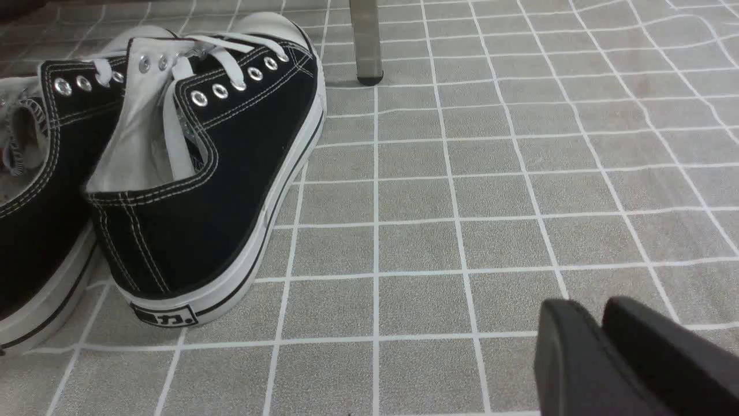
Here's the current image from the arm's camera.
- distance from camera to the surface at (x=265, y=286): 0.299m
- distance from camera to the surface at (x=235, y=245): 0.278m
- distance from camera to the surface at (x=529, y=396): 0.235m
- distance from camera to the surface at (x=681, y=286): 0.273m
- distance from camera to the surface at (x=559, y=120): 0.391m
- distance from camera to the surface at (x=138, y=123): 0.275m
